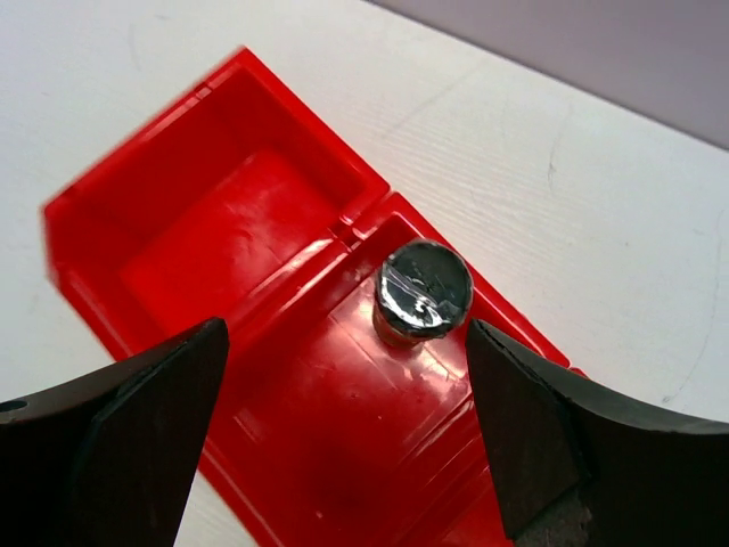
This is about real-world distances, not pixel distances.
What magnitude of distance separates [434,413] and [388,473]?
45mm

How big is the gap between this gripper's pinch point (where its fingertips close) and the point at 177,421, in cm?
5.9

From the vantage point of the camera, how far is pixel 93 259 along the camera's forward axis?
0.272 meters

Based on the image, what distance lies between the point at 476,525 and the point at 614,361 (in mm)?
136

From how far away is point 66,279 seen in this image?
0.257 meters

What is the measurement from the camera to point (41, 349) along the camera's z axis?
294 millimetres

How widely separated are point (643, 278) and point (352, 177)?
0.207m

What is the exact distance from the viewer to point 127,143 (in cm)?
24.0

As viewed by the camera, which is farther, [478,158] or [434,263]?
[478,158]

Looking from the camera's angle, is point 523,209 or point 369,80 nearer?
point 523,209

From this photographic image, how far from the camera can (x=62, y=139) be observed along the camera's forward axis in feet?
1.070

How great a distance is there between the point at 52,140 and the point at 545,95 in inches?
14.28

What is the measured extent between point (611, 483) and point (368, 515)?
227 mm

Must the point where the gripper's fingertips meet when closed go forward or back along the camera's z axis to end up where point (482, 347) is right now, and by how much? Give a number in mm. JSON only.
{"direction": "back", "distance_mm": 18}

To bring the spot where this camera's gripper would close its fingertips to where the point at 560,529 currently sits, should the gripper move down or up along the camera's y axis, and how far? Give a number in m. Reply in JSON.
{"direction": "down", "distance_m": 0.029}

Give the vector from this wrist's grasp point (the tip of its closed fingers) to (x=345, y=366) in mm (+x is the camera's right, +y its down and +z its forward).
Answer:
(-6, 38, 133)

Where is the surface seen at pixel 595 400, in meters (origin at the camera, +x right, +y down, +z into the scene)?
(0.042, 0.022, 0.081)

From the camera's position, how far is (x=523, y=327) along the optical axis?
0.209m

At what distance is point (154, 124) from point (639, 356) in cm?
32.2

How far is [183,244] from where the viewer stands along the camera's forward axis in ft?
0.990

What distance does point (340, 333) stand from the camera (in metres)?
0.286

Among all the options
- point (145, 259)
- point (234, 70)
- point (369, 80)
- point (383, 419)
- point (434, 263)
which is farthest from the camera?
point (369, 80)

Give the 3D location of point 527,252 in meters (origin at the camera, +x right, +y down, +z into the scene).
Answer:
(0.109, -0.019, 0.298)

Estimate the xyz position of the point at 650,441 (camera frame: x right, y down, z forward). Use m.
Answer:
(0.036, 0.020, 0.055)

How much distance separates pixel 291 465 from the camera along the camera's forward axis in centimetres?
27.0

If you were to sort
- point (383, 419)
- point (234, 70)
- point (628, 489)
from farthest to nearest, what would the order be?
point (383, 419) > point (234, 70) > point (628, 489)

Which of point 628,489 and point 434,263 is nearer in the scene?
point 628,489
